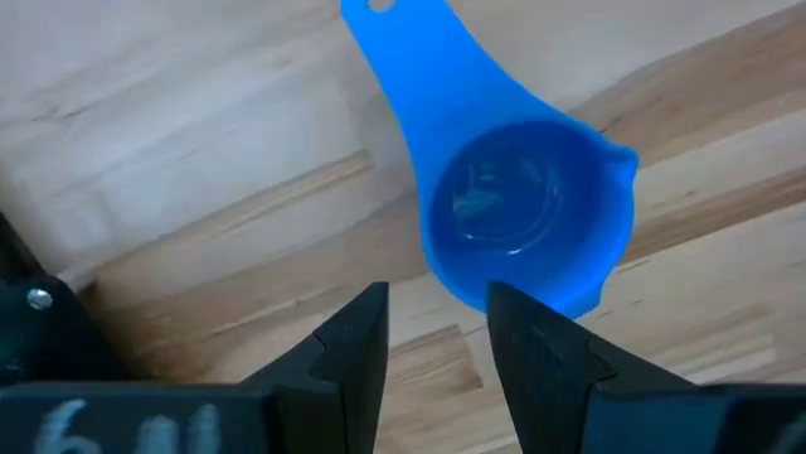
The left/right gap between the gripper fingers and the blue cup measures 1.6 inches right.
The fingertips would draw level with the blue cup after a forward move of 3.1 inches.
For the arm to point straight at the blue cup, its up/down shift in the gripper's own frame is 0.7 inches up.
